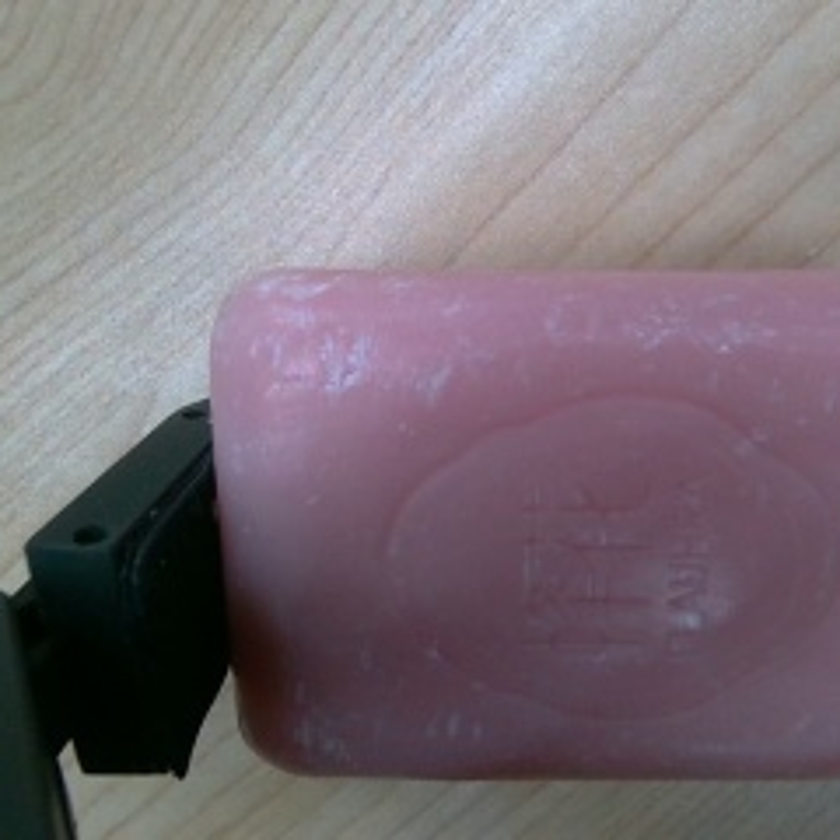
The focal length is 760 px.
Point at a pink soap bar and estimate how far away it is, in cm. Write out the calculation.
Pixel: (614, 495)
Edge pixels: (615, 274), (615, 775)
Size in the image = 775 - 274 = 501 px
Real size ≈ 4.7 cm
Distance = focal length * real size / size in the image = 760 * 4.7 / 501 = 7.1 cm
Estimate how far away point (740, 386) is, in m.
0.064
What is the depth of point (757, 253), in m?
0.094
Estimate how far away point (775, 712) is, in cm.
7.1
